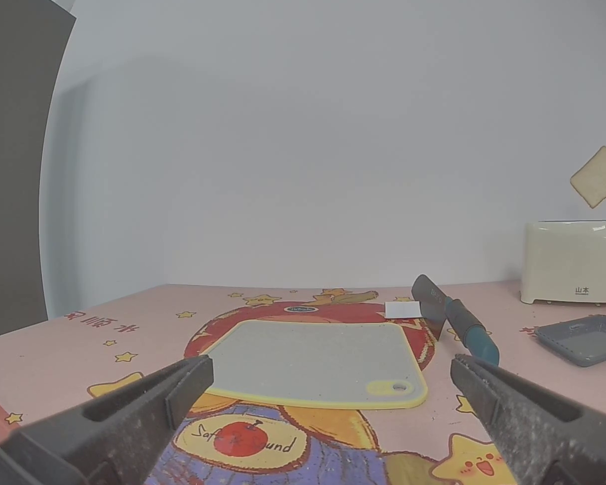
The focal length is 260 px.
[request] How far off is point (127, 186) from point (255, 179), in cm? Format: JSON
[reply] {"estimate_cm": 39.1}
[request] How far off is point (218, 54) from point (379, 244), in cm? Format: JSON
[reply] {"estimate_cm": 68.5}
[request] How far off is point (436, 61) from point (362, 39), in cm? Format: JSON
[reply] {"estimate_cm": 20.2}
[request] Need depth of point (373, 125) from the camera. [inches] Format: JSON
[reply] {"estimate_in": 23.4}
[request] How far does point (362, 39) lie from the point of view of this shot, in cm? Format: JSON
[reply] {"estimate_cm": 55.9}
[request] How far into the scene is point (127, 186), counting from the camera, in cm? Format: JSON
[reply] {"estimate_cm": 67.5}
